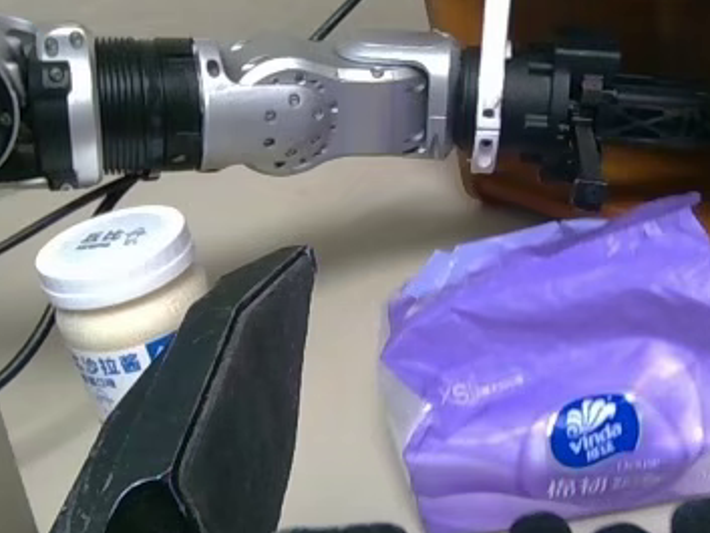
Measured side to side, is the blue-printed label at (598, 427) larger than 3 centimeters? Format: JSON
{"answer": false}
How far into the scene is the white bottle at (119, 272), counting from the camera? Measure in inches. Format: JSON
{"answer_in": 10.8}
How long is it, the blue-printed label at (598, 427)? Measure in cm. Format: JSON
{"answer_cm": 2.5}
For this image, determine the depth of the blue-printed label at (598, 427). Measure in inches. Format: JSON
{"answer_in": 8.4}
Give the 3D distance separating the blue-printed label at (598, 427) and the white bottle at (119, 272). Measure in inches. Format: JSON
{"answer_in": 6.6}
